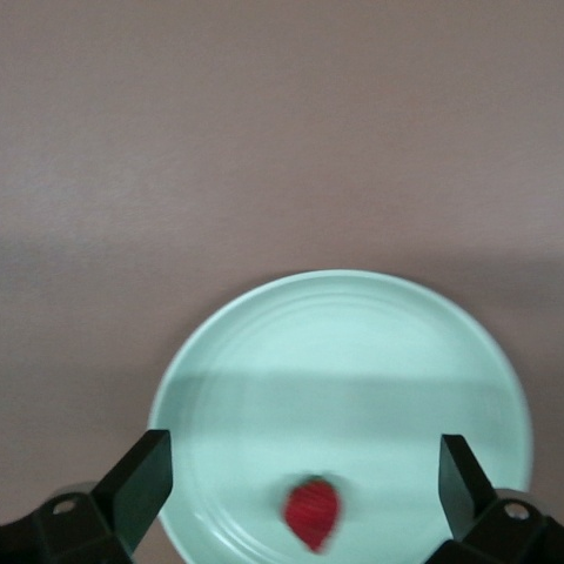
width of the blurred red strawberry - 2.9 cm
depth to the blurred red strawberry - 23.7 cm
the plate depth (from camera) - 24.9 cm
